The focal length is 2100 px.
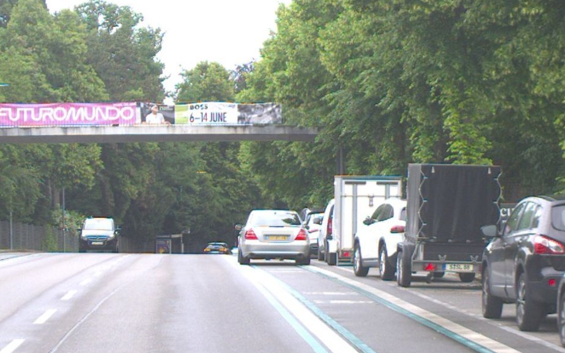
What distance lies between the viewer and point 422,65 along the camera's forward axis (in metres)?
60.4

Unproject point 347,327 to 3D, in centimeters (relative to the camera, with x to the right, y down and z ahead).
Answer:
(75, 173, 2428)

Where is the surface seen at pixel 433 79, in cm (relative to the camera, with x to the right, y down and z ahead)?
(434, -277, 6056)

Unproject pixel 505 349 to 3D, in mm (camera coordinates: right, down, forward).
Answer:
(2216, 1704, 20915)

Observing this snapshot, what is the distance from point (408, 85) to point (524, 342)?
39.0 meters

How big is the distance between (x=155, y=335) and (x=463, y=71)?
1184 inches

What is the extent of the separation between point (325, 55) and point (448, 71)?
76.3 feet

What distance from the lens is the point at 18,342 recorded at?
2159 cm

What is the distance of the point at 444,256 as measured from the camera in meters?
36.4

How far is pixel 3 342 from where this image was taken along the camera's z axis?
21.6 metres

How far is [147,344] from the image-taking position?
21298 millimetres

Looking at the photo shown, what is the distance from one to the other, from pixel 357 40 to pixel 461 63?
1513 centimetres

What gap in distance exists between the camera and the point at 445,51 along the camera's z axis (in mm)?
52160

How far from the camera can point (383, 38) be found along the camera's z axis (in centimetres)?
6145

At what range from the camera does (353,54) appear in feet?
220

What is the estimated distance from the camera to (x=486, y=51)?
52763 millimetres
